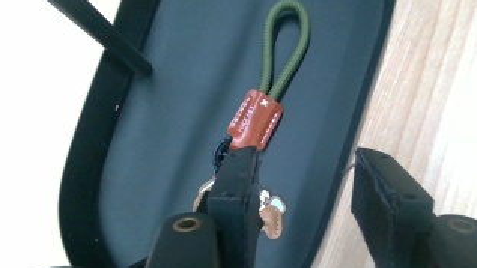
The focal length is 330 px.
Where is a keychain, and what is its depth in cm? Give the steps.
Pixel: (256, 124)
Endpoints: (242, 104), (279, 119)
Apparent size = sqrt((279 - 242)^2 + (119 - 104)^2) = 40 px
Real size: about 2.6 cm
Distance = focal length * real size / apparent size = 330 * 2.6 / 40 = 21.4 cm
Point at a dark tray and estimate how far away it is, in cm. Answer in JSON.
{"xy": [86, 172], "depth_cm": 20.1}
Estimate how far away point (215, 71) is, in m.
0.219
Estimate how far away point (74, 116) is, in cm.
21.9
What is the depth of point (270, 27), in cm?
21.6
